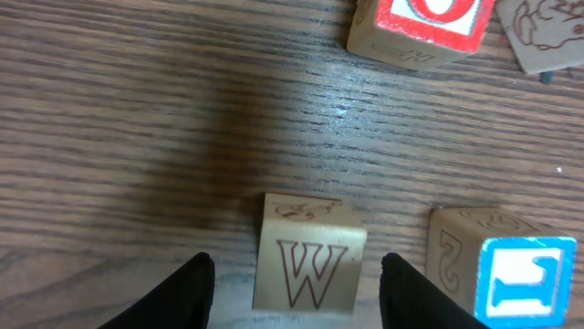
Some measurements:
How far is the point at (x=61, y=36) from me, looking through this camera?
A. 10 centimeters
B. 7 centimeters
A
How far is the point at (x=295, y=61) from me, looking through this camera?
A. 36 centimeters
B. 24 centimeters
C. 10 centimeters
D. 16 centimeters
C
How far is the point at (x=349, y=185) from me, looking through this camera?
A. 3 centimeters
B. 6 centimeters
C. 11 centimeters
C
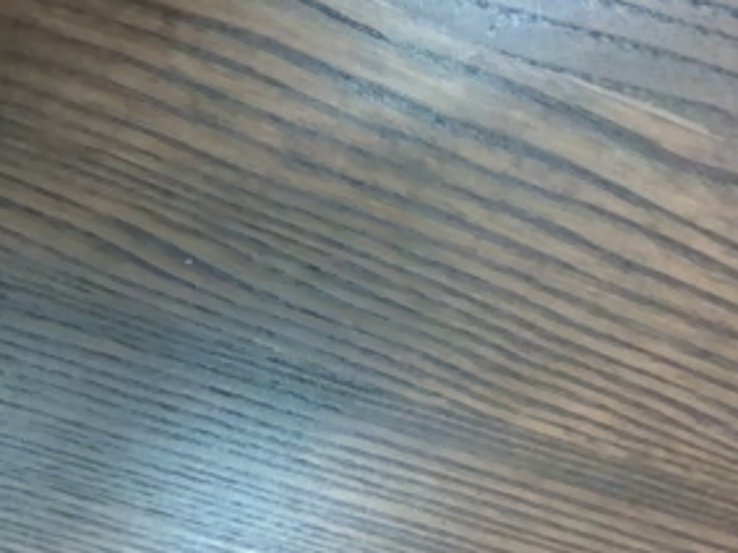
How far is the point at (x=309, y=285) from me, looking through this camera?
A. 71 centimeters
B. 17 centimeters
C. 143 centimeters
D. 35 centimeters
B
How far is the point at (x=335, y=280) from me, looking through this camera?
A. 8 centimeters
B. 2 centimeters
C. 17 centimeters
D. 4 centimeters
C
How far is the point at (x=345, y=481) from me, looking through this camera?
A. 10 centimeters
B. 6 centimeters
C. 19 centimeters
C
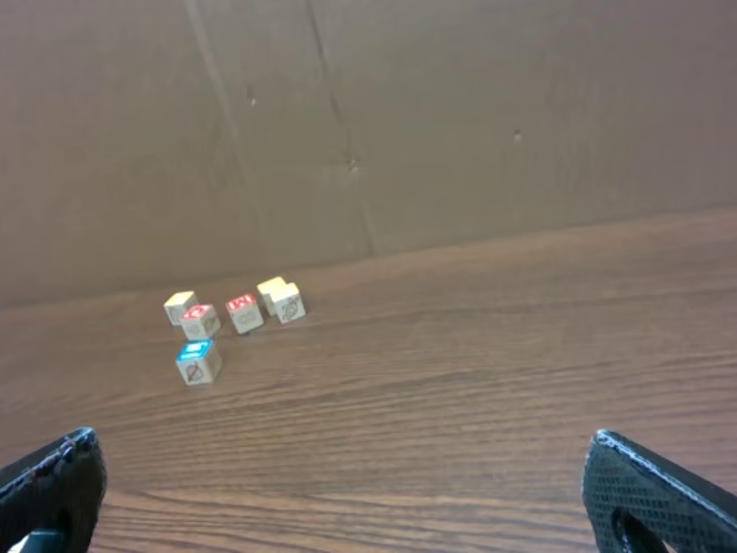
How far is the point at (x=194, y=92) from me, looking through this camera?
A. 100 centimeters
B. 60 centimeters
B
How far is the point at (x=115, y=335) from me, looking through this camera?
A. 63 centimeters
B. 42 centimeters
A
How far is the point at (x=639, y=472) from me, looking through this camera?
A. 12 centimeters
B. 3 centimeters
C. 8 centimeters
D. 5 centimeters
C
